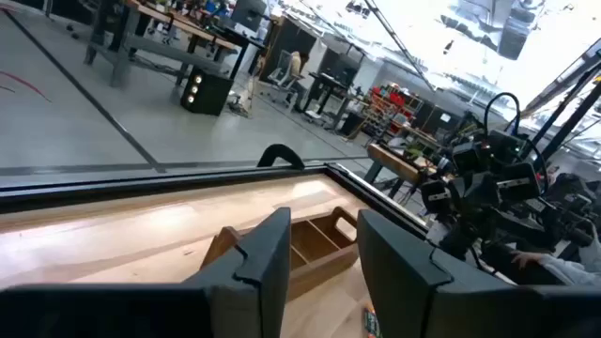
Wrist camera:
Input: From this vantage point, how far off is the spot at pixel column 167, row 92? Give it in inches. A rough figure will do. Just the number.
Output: 130
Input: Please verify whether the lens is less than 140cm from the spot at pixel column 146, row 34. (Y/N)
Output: N
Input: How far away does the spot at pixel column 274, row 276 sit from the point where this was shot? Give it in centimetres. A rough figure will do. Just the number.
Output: 7
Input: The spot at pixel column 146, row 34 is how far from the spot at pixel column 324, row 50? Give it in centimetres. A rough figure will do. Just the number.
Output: 253
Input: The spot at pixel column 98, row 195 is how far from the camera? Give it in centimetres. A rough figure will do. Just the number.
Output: 35
